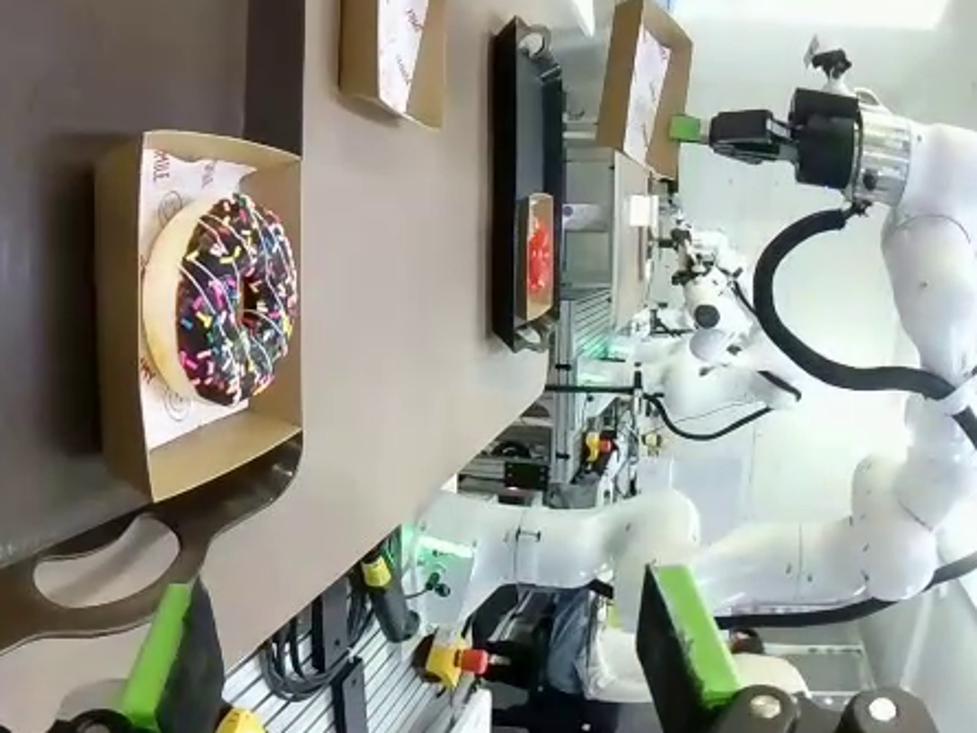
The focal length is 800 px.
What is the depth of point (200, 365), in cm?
32.4
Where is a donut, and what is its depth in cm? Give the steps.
Position in the image: (220, 277)
Edge pixels: (220, 198), (220, 402)
Apparent size = 402 - 198 = 204 px
True size: about 8.9 cm
Depth = focal length * true size / apparent size = 800 * 8.9 / 204 = 34.9 cm
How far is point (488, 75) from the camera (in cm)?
84.3
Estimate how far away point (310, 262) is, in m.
0.486
